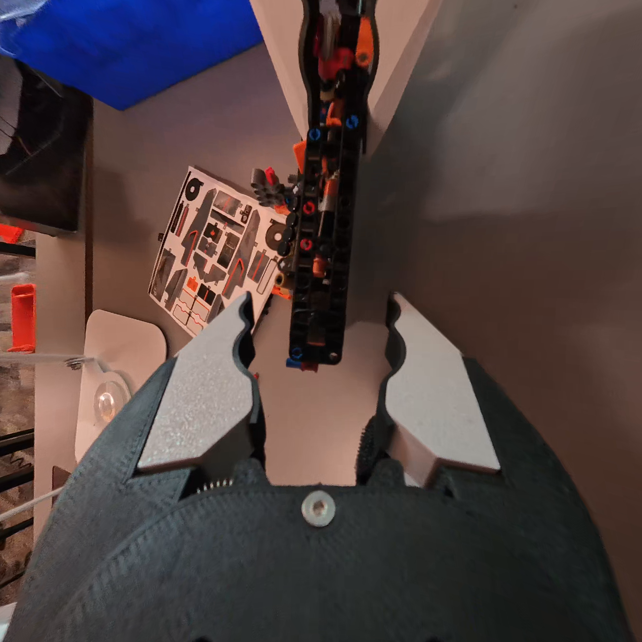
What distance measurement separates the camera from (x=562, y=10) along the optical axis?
6.12 inches

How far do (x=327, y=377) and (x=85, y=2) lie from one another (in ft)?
1.155

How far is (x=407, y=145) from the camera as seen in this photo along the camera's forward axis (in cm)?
19.2

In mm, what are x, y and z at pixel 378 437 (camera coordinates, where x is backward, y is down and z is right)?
(-78, 34, 17)

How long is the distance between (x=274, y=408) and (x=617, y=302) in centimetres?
23.9

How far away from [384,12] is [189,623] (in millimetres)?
160

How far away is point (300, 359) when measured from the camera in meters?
0.119

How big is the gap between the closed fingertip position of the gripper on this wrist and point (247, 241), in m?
0.129

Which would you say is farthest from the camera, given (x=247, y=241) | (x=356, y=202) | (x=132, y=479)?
(x=247, y=241)

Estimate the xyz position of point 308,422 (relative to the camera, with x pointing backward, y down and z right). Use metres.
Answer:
(-0.226, 0.085, -0.011)

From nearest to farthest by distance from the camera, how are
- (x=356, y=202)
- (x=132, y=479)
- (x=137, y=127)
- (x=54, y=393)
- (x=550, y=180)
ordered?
1. (x=132, y=479)
2. (x=550, y=180)
3. (x=356, y=202)
4. (x=137, y=127)
5. (x=54, y=393)

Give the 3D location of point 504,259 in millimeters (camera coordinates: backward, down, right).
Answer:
(-167, -38, 114)

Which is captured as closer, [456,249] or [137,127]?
[456,249]

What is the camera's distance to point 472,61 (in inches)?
6.90

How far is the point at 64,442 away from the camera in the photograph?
1.322 ft

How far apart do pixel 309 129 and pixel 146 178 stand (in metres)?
0.295

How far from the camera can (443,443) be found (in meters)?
0.064

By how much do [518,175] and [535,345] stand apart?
103 mm

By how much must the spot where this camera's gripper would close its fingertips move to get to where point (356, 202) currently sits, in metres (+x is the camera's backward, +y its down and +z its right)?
(-0.057, -0.076, 0.027)

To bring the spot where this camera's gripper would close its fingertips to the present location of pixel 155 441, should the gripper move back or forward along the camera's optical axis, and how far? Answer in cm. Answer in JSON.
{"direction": "back", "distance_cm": 8.7}

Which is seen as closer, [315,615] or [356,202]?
[315,615]

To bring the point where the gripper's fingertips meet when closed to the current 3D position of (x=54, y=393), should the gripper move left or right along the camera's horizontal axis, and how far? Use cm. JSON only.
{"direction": "left", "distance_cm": 41.3}

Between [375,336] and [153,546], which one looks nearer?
[153,546]

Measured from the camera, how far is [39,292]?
440 millimetres

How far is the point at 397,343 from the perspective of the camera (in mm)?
99

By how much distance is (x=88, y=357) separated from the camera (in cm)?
34.7

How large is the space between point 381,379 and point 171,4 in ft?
1.108
